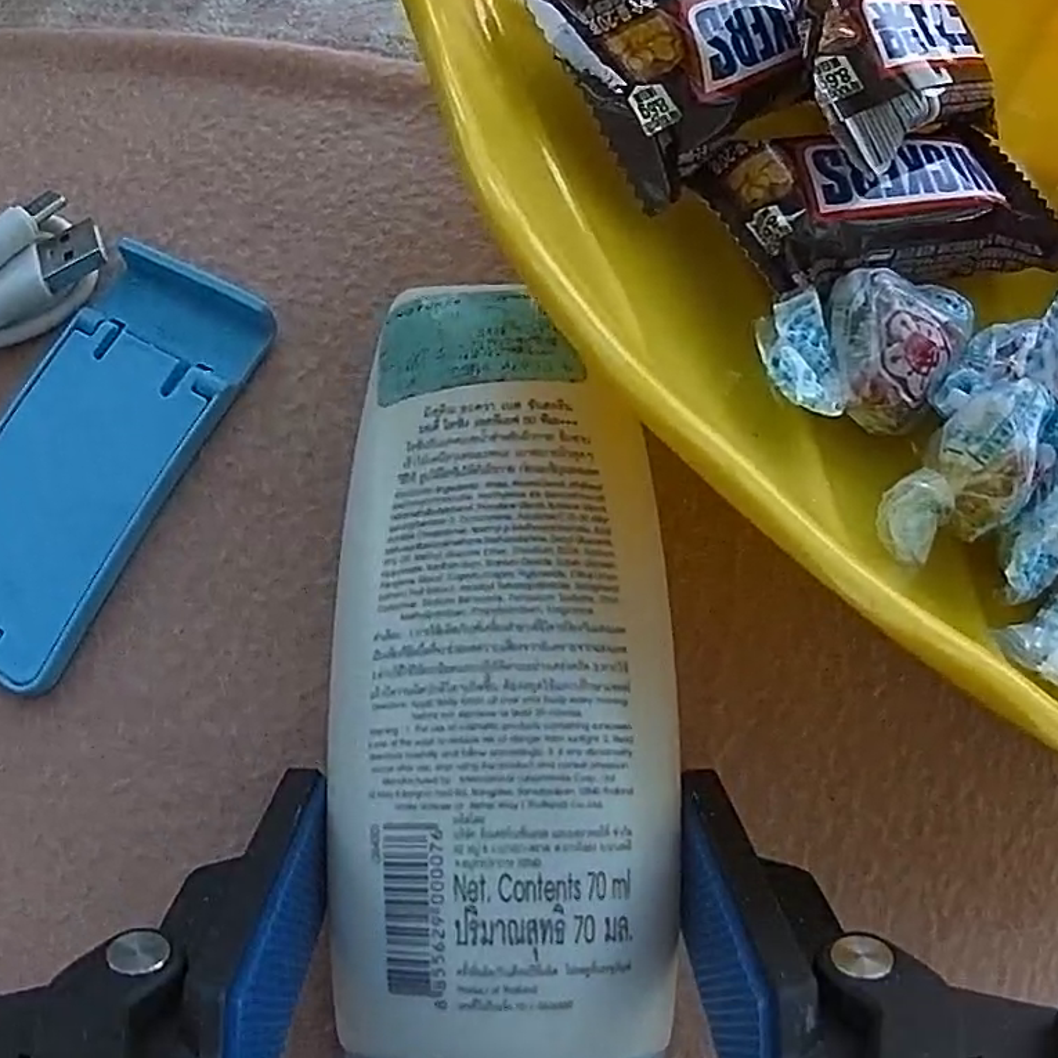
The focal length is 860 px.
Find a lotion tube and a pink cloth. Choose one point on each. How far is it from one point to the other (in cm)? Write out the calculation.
Lotion tube: pixel (502, 706), depth ≈ 10.1 cm
Pink cloth: pixel (219, 69), depth ≈ 15.8 cm
Offset in the image plane ≈ 14.1 cm
Depth offset = 15.8 - 10.1 = 5.7 cm
Distance = √(offset in the image plane² + depth offset²) = √(14.1² + 5.7²) = 15.2 cm
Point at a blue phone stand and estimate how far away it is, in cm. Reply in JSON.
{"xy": [94, 477], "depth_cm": 13.1}
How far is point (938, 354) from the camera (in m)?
0.121
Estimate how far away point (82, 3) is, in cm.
16.9
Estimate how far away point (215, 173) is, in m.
0.152
